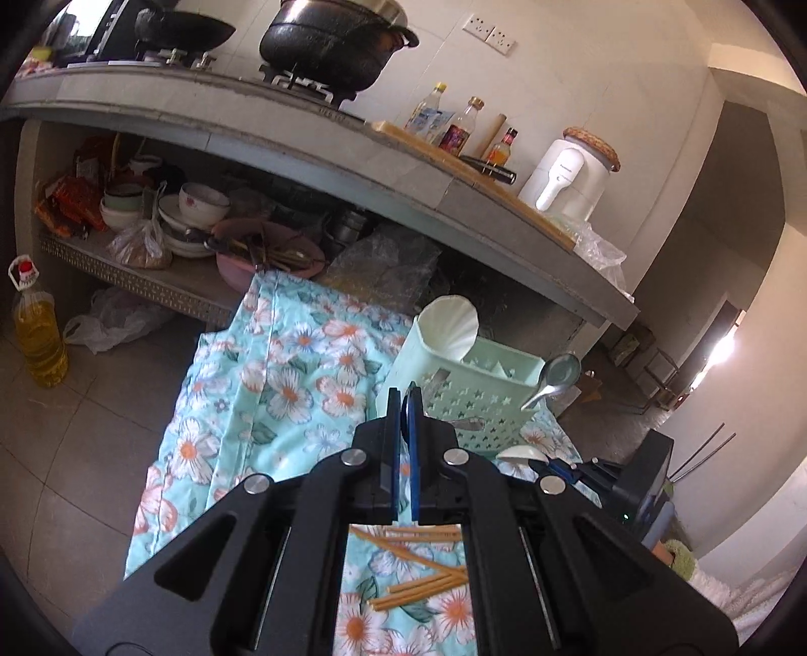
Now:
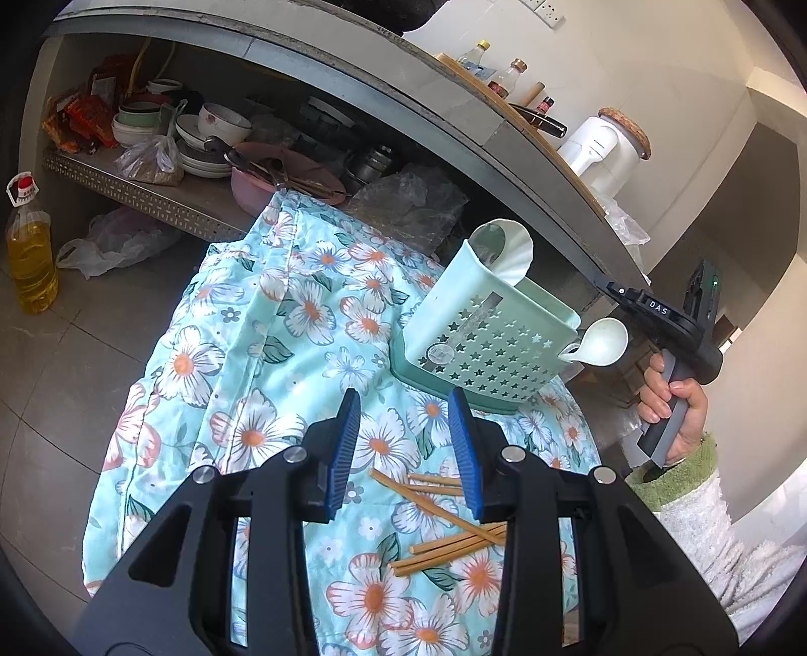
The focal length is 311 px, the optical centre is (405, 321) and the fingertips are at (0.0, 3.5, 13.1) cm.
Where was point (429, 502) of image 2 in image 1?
[404, 550]
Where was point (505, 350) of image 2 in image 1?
[465, 412]
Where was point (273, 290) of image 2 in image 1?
[254, 384]
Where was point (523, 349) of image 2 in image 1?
[483, 409]
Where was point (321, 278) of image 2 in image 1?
[297, 363]
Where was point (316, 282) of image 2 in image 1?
[293, 368]
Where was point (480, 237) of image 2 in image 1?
[427, 315]
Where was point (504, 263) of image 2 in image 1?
[451, 336]
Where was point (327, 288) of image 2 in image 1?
[303, 371]
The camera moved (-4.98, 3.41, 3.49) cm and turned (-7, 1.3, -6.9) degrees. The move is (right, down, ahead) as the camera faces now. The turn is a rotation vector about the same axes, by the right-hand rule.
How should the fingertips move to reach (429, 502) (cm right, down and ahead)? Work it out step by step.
Match in image 1: (404, 550)
Lens distortion: too large to triangulate
Estimated depth ≈ 21.4 cm
Right of the camera ≈ 1.9 cm
Down from the camera ≈ 14.3 cm
Offset = (right, down, depth) − fingertips = (1.9, 14.3, 21.4) − (0.0, 3.5, 13.1) = (1.9, 10.8, 8.3) cm
If I closed now, would that point be between the fingertips? no
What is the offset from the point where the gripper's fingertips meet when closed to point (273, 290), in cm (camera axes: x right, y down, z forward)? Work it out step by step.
Match in image 1: (254, 384)
Lens distortion: too large to triangulate
Estimated depth ≈ 24.0 cm
Right of the camera ≈ -10.9 cm
Down from the camera ≈ -2.5 cm
Offset = (right, down, depth) − fingertips = (-10.9, -2.5, 24.0) − (0.0, 3.5, 13.1) = (-10.9, -6.0, 10.9) cm
If I closed now, would that point be between the fingertips? no
